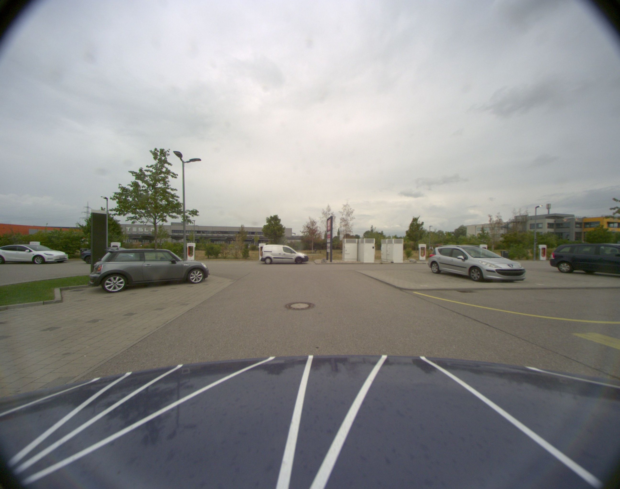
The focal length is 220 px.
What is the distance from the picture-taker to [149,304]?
6289 mm

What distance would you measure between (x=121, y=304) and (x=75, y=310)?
90 cm

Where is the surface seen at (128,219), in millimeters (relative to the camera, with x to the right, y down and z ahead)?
(-8686, -1291, 10344)

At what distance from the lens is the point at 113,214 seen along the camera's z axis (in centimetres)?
928

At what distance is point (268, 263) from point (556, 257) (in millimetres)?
19116

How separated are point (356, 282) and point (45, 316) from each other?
30.8 ft

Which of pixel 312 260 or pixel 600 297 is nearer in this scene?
pixel 600 297

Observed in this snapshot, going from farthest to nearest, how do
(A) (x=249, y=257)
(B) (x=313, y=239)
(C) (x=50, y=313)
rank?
1. (B) (x=313, y=239)
2. (A) (x=249, y=257)
3. (C) (x=50, y=313)

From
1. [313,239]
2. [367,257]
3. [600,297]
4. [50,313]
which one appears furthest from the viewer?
[313,239]

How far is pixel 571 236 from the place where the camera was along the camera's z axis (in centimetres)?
7921

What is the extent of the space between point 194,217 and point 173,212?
0.98m

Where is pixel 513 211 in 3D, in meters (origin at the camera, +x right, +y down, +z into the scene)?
(44.48, -7.88, 47.84)

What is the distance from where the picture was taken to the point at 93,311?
5607mm

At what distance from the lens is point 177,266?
832 centimetres

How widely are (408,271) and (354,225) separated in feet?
85.4

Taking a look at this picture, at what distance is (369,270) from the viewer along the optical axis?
14.3m

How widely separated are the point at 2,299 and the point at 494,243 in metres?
61.5

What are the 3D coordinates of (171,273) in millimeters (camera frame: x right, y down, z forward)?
(-5240, 979, 8155)

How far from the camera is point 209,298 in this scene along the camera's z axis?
23.2 feet

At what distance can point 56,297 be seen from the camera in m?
6.62

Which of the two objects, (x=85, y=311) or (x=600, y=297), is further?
(x=600, y=297)

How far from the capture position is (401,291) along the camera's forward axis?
24.5ft
